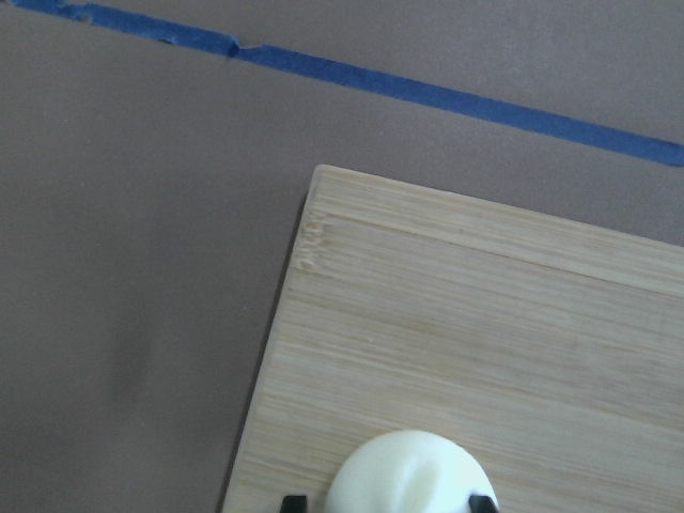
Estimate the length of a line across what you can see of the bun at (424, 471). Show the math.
True size ≈ 4.7 cm
Endpoints: (339, 471), (483, 471)
Size in pixels = 483 - 339 = 144 px
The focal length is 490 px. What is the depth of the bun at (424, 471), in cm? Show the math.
Distance = focal length · true size / size in pixels = 490 · 4.7 / 144 = 16.0 cm
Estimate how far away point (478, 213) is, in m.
0.185
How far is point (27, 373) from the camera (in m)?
0.189
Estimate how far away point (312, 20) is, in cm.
21.6
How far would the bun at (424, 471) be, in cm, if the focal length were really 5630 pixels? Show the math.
Distance = focal length · true size / size in pixels = 5630 · 4.7 / 144 = 183.8 cm
